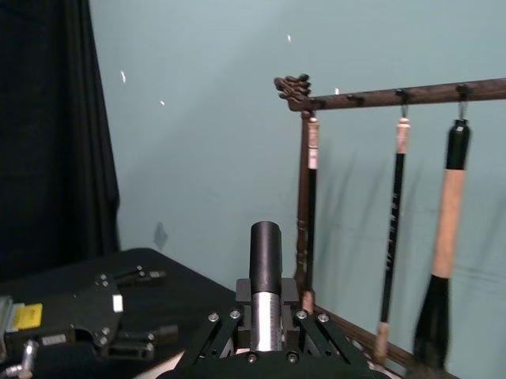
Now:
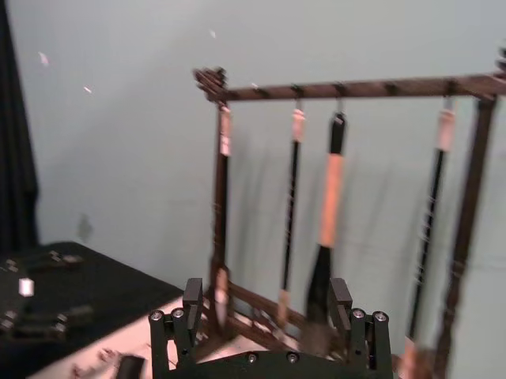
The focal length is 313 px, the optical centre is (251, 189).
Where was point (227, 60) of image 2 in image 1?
[304, 65]
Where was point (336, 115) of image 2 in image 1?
[457, 123]
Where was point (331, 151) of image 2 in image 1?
[448, 165]
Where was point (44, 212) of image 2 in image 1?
[124, 219]
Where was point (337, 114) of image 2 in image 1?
[458, 122]
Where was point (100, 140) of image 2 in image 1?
[175, 151]
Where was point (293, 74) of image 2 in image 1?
[383, 76]
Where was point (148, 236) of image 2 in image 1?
[221, 247]
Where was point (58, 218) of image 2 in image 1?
[136, 225]
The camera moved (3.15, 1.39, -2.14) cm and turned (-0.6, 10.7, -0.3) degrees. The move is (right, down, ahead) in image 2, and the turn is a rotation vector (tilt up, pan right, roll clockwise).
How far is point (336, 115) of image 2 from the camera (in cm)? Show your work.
In image 1: (457, 123)
Lens distortion: small
Corrected for the turn = (457, 123) rotated by (0.6, -10.7, 0.3) degrees = (382, 127)
Disparity in x = 382 − 336 = 46 px
Pixels from centre = 382 − 251 = 131 px
Depth = (focal length × move right − pixels from centre × move ahead) ÷ disparity = (313 × 3.15 − 131 × (-2.14)) ÷ 46 = (985.95 − (-280.34)) ÷ 46 = 1266.29 ÷ 46 = 27.5 cm
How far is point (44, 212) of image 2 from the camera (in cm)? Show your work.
In image 1: (124, 219)
Lens distortion: small
Corrected for the turn = (124, 219) rotated by (0.6, -10.7, 0.3) degrees = (49, 218)
Disparity in y = 218 − 212 = 6 px, too small to triangulate
Depth ≈ 85.8 cm
